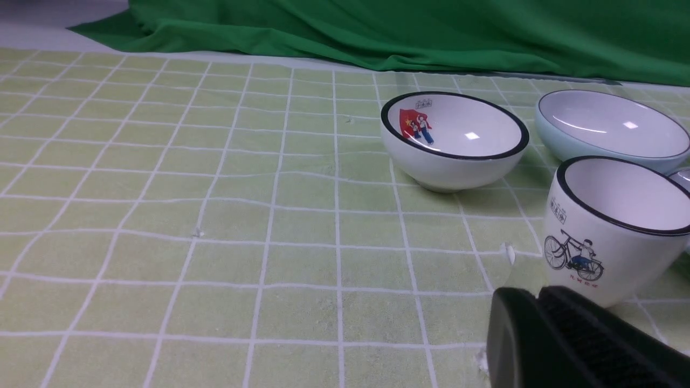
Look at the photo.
| the point at (286, 121) z-depth | 46.0 centimeters |
| the point at (521, 77) depth | 59.1 centimeters |
| sensor-to-point at (512, 293) distance | 11.1 centimeters |
| the point at (113, 189) depth estimate | 35.4 centimeters |
